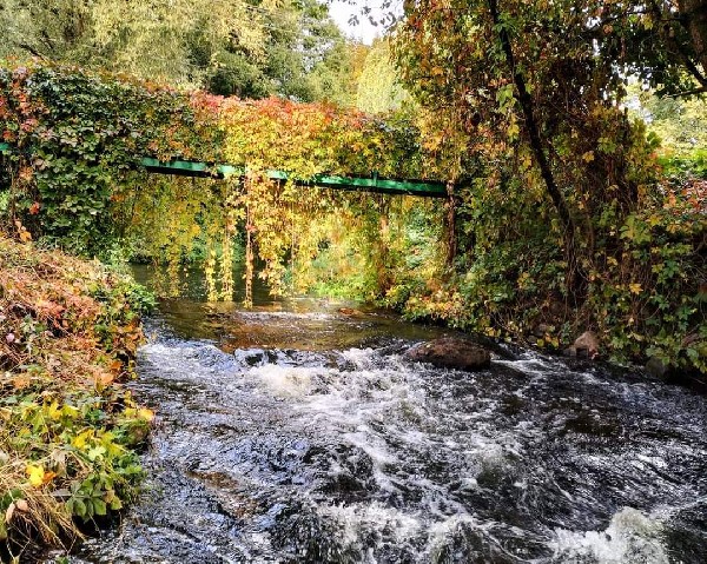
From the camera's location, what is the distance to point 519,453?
438 cm

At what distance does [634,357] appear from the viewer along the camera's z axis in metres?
7.14

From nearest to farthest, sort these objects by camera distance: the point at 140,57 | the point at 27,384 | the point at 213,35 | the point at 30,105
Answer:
the point at 27,384 < the point at 30,105 < the point at 140,57 < the point at 213,35

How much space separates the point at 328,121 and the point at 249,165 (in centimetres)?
154

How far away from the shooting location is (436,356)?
6957 mm

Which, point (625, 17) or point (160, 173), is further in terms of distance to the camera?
point (160, 173)

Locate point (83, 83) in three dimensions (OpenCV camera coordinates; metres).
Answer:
(-3.94, -2.90, 7.90)

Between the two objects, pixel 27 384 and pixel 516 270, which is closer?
pixel 27 384

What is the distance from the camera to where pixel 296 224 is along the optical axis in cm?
971

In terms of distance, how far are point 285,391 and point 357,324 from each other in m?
4.11

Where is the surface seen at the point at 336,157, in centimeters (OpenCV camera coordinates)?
(-30, -219, 951)

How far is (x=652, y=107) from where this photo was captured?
16.9 meters

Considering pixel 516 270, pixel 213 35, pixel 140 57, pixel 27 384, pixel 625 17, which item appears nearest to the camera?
pixel 27 384

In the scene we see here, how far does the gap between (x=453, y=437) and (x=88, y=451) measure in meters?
2.92

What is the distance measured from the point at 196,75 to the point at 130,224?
12057 millimetres

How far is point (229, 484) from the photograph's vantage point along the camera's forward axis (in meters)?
3.63

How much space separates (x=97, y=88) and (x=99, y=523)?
23.1ft

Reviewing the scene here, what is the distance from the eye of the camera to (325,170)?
9469 millimetres

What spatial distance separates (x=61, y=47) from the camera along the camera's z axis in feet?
56.9

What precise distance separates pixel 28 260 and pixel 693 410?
271 inches

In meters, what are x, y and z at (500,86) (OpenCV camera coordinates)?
(1.97, -2.62, 7.26)

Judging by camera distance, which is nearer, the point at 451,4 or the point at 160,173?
the point at 451,4

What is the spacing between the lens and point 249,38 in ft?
61.3
